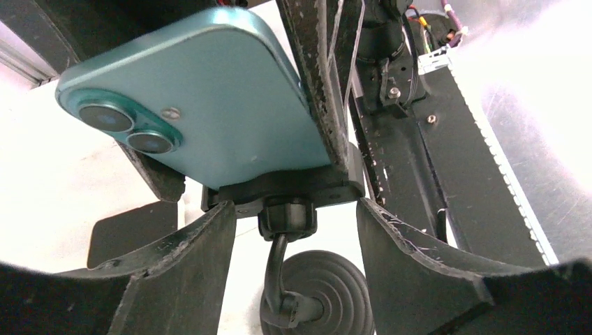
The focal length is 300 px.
Prompt: Range to the blue phone @ column 190, row 93?
Options: 4.9cm | 8.8cm
Response: 8.8cm

Prompt: Check: the blue phone @ column 190, row 93 lies to the left of the end effector?
Options: No | Yes
Response: Yes

